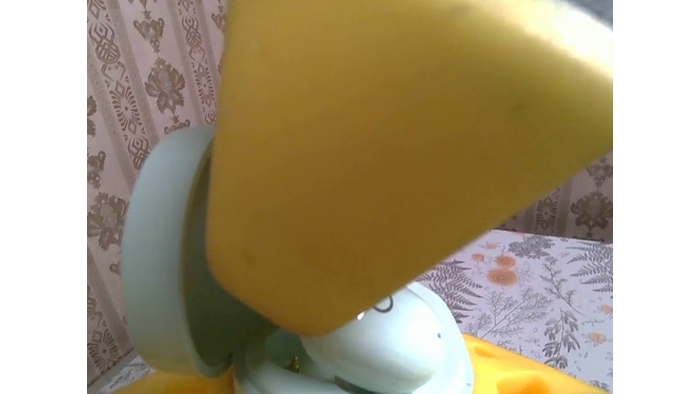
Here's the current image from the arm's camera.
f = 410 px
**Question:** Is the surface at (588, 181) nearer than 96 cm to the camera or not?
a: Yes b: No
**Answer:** a

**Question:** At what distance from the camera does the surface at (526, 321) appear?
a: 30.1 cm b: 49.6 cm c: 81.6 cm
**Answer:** b

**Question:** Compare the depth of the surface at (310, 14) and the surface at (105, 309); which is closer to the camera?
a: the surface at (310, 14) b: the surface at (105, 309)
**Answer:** a

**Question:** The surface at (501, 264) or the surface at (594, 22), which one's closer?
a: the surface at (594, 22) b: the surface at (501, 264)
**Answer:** a

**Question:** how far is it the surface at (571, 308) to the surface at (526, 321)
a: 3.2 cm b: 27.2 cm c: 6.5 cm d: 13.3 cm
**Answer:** c

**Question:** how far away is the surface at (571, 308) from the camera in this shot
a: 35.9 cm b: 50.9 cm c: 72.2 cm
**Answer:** b

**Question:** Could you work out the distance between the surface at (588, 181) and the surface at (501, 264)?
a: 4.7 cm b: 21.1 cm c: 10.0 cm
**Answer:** b

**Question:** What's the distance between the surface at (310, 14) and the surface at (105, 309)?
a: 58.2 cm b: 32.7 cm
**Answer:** a

